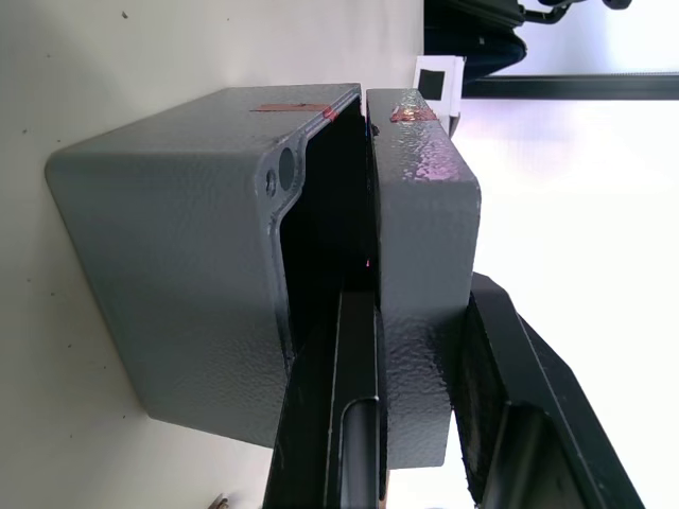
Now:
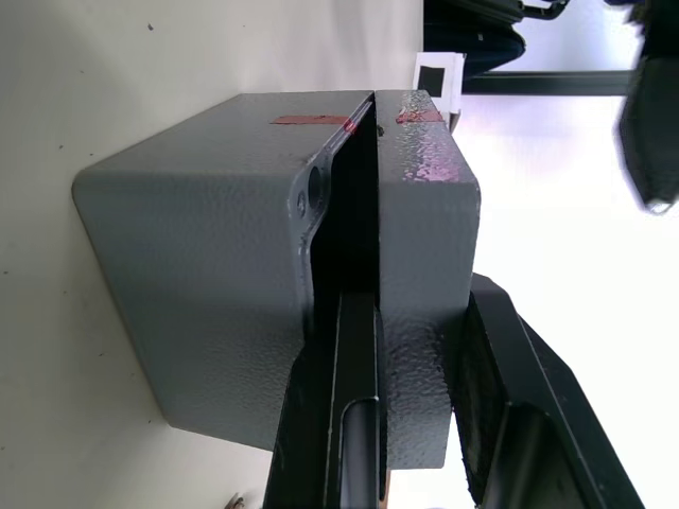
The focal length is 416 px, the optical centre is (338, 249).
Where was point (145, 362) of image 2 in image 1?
[121, 354]
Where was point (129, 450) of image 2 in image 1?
[105, 443]
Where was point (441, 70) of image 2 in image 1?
[442, 73]
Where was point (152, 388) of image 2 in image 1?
[129, 381]
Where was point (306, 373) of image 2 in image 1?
on the gripper
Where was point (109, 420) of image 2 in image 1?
[83, 412]
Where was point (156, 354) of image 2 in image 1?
[132, 346]
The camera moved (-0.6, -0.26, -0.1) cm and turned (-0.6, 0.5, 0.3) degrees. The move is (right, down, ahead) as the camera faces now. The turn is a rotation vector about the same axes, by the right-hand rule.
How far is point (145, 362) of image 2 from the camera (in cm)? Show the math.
Same point in image 1: (121, 354)
Lens distortion: small
With the camera's turn undone = (121, 354) rotated by (0.6, -0.5, -0.3) degrees = (117, 351)
Disparity in x = 117 - 145 = -28 px
Pixels from centre = 117 - 338 = -221 px
Depth = (focal length * move right - pixels from centre * move ahead) / disparity = (416 * (-0.6) - (-221) * (-0.1)) / (-28) = (-249.6 - 22.1) / (-28) = -271.7 / (-28) = 9.7 cm
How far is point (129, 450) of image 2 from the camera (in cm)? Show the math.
Same point in image 1: (105, 443)
Lens distortion: small
With the camera's turn undone = (105, 443) rotated by (0.6, -0.5, -0.3) degrees = (102, 440)
Disparity in x = 102 - 129 = -27 px
Pixels from centre = 102 - 338 = -236 px
Depth = (focal length * move right - pixels from centre * move ahead) / disparity = (416 * (-0.6) - (-236) * (-0.1)) / (-27) = (-249.6 - 23.6) / (-27) = -273.2 / (-27) = 10.1 cm
